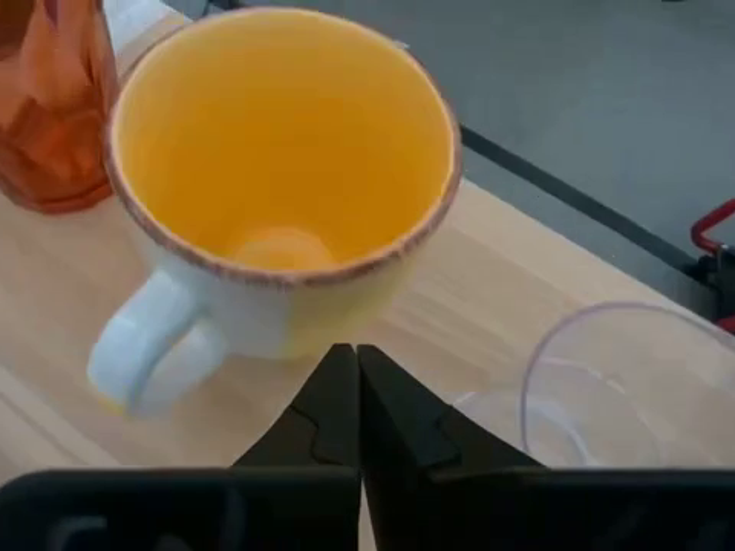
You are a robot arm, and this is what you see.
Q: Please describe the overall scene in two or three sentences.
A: A cup with a yellow interior and a brown rim stands on a light wooden surface, between an orange translucent vessel and a clear, transparent one. The dark jaws of a gripper are visible at the bottom of the view. Beyond the edge of the surface, a grey floor with a dark strip can be seen, along with part of a red and black object.
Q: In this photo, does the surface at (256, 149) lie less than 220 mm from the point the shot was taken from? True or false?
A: True
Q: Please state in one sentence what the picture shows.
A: The picture shows a close view of drinkware on a light wooden surface, with a black gripper in the foreground.
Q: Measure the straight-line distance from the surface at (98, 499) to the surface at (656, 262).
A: About 1633 mm
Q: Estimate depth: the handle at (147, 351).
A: About 109 mm
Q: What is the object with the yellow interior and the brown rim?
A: A cup with a handle.
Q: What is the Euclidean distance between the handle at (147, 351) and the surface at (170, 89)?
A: About 68 mm
